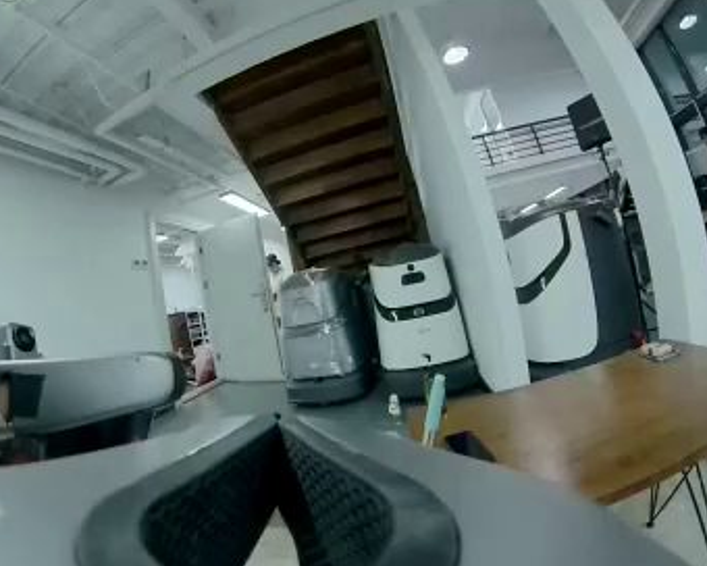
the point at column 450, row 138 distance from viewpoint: 1.49 meters
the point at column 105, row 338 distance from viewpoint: 2.04 meters
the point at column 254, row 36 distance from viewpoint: 1.38 meters
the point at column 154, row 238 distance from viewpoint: 2.82 meters
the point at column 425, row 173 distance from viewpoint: 2.49 meters
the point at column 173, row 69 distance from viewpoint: 1.43 meters
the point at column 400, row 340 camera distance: 2.19 meters
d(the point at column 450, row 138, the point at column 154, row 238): 2.90 meters
